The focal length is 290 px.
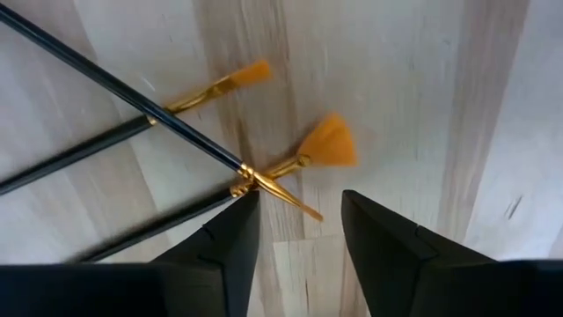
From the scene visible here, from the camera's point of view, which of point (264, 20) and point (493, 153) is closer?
point (264, 20)

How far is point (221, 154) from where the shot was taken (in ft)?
0.333

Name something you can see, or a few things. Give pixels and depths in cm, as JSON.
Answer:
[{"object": "dark brush handles", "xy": [103, 77], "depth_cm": 8.7}]

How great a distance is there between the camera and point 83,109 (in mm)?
94

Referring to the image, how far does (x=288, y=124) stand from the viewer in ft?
0.326

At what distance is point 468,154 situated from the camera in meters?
0.108

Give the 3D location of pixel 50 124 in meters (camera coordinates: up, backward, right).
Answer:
(0.011, -0.095, -0.077)

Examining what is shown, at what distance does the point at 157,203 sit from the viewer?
113mm

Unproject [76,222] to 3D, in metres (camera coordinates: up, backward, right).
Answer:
(-0.027, -0.115, -0.082)

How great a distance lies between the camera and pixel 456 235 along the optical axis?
12.8 cm

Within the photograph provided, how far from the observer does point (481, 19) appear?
86mm

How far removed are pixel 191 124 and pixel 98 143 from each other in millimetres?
33

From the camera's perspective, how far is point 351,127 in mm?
101

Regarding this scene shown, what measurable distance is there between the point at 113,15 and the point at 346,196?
9.1 centimetres

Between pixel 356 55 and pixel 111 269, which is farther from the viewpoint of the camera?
pixel 356 55

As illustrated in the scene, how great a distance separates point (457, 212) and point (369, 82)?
0.240ft

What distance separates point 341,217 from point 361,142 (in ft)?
0.100
